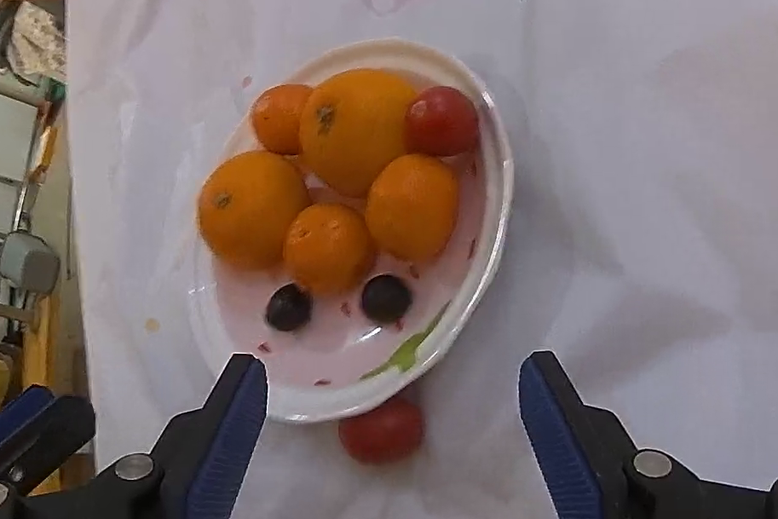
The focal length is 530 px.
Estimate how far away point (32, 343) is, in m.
1.269
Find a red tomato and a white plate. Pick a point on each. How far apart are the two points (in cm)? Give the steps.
Red tomato: at (444, 123), depth ≈ 21.1 cm
White plate: at (335, 369), depth ≈ 23.9 cm
Difference in the image plane ≈ 11.9 cm
Depth difference = 23.9 - 21.1 = 2.8 cm
Distance = √(difference in the image plane² + depth difference²) = √(11.9² + 2.8²) = 12.2 cm
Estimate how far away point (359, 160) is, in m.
0.230
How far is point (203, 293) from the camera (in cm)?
28.7
